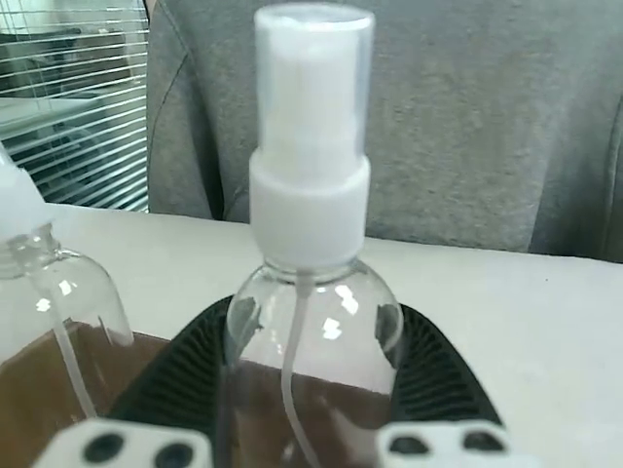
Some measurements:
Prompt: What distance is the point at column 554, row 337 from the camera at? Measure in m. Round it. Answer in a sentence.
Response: I'd say 0.22 m.

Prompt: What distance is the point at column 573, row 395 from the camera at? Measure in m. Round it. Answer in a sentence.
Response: I'd say 0.19 m.

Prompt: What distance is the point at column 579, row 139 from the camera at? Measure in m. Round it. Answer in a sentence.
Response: I'd say 0.30 m.

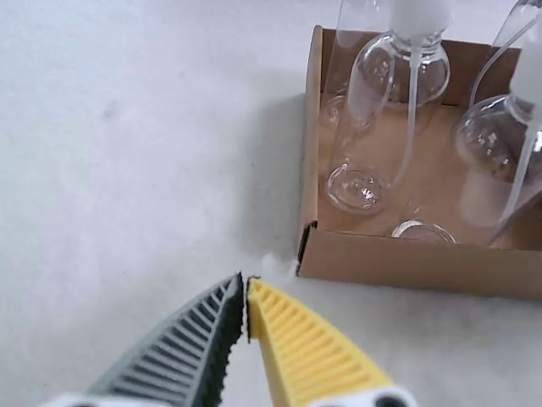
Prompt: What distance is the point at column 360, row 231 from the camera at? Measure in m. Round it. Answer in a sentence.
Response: I'd say 0.28 m.

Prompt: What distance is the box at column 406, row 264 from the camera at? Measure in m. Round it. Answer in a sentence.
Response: I'd say 0.23 m.

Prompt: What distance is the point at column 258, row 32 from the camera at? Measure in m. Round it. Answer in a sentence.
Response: I'd say 0.39 m.

